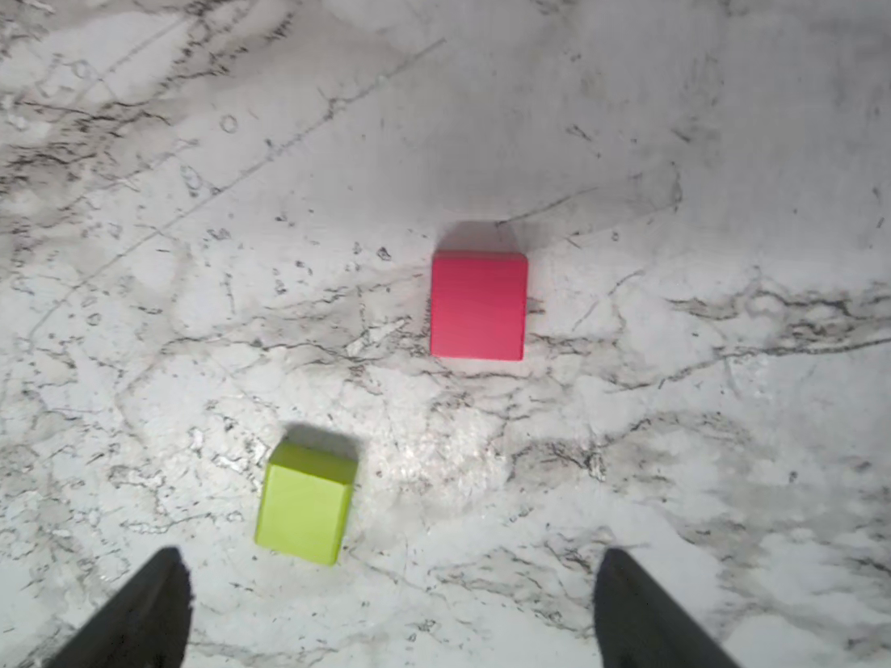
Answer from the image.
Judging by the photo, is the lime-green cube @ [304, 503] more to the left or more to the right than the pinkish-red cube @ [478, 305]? left
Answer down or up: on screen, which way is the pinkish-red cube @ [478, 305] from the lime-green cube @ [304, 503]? up
